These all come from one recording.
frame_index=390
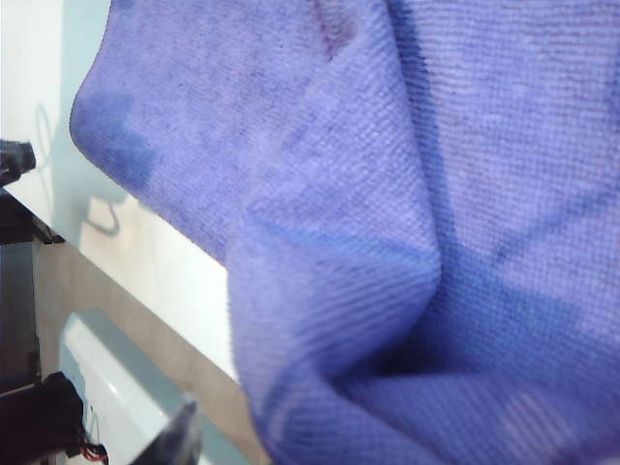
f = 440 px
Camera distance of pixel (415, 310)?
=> 119 mm
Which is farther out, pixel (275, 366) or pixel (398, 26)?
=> pixel (398, 26)
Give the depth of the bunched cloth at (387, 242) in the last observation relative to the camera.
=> 117 mm
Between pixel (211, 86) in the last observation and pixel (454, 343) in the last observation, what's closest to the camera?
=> pixel (454, 343) in the last observation
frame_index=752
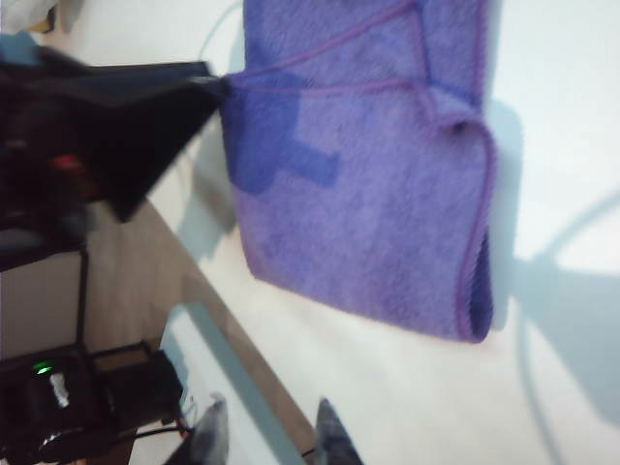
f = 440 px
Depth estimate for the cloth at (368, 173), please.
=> 208 mm
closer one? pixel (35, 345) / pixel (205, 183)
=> pixel (205, 183)
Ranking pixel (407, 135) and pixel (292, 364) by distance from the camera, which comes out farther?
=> pixel (292, 364)
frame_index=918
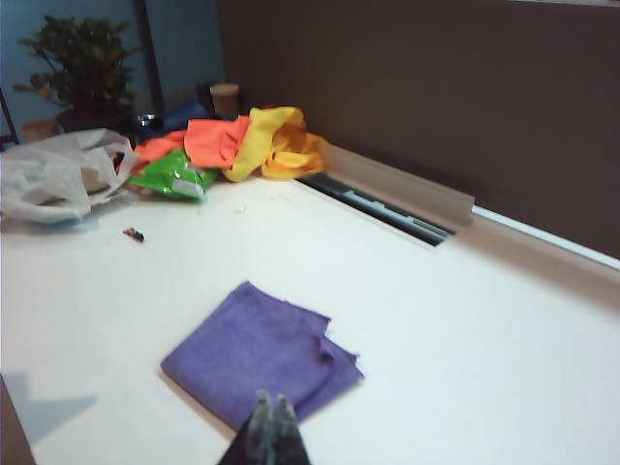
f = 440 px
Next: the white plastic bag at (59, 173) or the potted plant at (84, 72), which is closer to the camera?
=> the white plastic bag
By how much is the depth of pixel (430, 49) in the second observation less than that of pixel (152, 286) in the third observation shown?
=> 438 mm
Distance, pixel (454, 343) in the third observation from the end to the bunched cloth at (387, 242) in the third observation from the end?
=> 36 mm
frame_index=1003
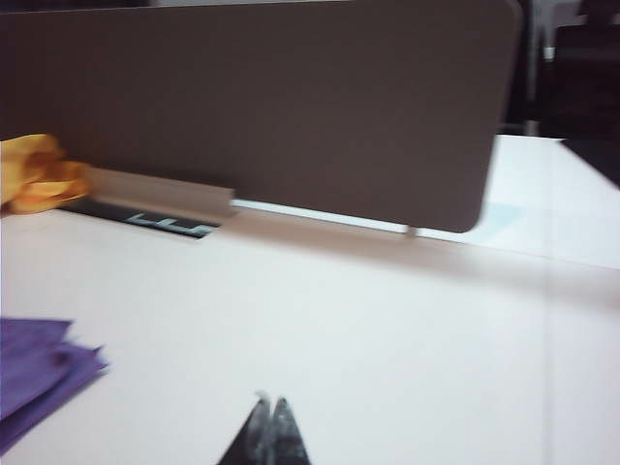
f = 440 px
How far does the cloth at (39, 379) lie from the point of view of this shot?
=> 436 mm
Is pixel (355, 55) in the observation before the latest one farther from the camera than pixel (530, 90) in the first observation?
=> yep
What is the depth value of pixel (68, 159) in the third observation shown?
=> 722 mm
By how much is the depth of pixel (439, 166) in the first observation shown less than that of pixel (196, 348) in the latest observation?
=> 366 mm
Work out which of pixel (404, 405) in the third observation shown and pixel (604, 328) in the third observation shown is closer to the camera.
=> pixel (404, 405) in the third observation shown
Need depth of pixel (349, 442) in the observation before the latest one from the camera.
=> 416 mm
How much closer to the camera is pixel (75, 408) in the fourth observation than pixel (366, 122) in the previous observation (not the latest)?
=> 425 mm
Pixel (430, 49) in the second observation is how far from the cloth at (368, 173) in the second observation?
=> 59 mm
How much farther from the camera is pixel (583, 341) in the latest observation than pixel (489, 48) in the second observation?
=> 323 mm
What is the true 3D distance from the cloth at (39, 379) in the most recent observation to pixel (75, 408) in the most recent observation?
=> 52 mm
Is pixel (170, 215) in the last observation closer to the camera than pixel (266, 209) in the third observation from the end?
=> nope
